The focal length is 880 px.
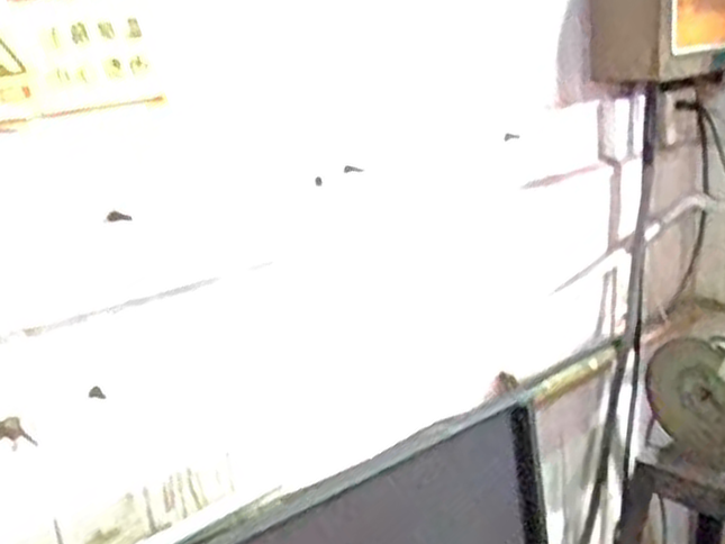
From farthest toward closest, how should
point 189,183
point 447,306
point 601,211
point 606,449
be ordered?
1. point 606,449
2. point 601,211
3. point 447,306
4. point 189,183

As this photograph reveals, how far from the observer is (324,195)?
1.08 m

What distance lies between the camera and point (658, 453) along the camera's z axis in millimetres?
1372

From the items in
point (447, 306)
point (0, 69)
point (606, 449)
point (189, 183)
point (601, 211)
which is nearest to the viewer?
point (0, 69)

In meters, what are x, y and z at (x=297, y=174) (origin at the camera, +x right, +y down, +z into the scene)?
(-0.078, -0.116, 1.058)

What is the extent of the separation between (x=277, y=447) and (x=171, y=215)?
312 millimetres

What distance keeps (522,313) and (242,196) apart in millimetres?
519

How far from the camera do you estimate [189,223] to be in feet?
3.26

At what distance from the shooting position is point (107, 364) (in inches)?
36.57

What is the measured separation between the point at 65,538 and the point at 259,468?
9.14 inches

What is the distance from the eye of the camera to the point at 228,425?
1.03 metres

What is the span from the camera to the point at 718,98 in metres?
1.43

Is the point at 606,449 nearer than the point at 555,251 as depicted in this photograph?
No

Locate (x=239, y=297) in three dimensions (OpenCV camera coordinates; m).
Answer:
(-0.144, 0.030, 1.049)

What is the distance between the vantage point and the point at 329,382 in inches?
44.97

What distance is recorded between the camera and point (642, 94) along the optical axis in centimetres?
132.4

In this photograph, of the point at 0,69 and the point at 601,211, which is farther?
the point at 601,211

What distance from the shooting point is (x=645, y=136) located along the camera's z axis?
137.1 cm

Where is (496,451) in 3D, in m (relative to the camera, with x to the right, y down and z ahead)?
(0.139, 0.186, 0.912)

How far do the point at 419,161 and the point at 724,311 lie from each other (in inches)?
28.94

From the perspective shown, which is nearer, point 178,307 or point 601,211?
point 178,307

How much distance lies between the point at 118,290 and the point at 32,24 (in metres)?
0.28

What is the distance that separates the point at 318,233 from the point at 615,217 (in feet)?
1.85
